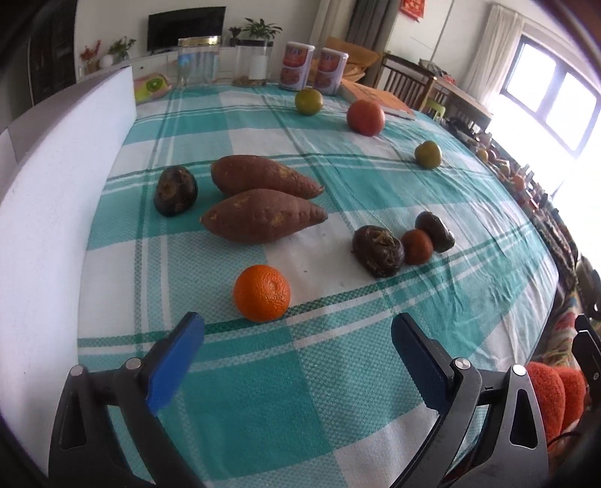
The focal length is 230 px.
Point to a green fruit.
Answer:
(308, 101)

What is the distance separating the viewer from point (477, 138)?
2.675 feet

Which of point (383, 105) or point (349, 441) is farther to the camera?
point (383, 105)

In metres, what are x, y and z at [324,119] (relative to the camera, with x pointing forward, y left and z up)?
(0.355, -0.046, 0.222)

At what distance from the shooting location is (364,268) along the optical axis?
0.590ft

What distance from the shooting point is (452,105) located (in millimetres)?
2202

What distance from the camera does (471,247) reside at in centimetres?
23.6

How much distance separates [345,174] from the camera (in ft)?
0.841

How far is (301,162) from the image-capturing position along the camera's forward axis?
252 mm

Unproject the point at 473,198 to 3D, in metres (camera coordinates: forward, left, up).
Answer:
(0.326, -0.319, 0.092)

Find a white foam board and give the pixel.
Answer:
(56, 195)

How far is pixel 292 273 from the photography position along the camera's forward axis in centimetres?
16.5

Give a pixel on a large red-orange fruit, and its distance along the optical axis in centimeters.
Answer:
(365,117), 32.2 centimeters

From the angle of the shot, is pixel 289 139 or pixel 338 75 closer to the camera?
pixel 289 139

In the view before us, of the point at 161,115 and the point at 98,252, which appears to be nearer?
the point at 98,252

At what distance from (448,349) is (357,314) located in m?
0.088

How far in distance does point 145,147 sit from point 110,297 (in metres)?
0.201

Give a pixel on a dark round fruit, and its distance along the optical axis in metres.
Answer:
(175, 190), 0.161 metres

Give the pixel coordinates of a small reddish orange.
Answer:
(417, 247)

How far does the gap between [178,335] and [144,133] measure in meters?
0.305

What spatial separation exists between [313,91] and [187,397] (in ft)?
1.403

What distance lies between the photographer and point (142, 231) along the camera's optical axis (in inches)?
6.22
